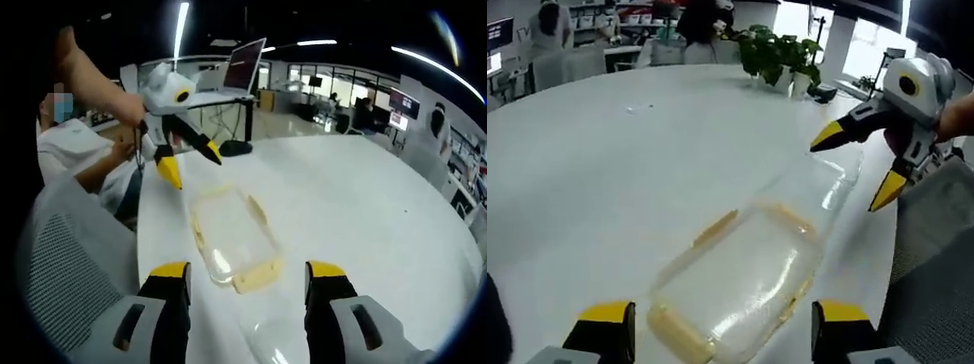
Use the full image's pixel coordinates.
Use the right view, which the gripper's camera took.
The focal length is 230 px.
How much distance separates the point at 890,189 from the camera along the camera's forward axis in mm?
183

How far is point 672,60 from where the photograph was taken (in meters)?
2.341

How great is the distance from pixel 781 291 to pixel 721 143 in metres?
0.283

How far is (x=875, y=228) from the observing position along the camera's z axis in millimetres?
288

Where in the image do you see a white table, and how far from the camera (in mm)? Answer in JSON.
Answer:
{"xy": [592, 166], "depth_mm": 294}

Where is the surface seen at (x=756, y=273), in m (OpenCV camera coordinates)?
(0.025, 0.088, 0.204)

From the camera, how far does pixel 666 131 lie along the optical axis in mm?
416

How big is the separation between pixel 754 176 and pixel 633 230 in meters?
0.192

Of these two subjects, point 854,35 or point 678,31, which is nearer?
point 678,31

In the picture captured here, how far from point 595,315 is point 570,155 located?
0.333 m

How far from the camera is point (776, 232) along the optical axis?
25.2cm

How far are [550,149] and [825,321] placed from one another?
46.0 cm

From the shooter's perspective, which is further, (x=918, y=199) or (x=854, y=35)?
(x=854, y=35)

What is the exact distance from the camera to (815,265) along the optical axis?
22.0cm

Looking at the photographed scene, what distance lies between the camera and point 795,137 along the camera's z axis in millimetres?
503

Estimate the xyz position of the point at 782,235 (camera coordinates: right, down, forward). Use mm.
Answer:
(59, 61, 250)

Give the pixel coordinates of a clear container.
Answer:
(746, 280)

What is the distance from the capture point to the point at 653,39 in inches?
84.48

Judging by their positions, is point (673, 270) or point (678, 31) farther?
point (678, 31)
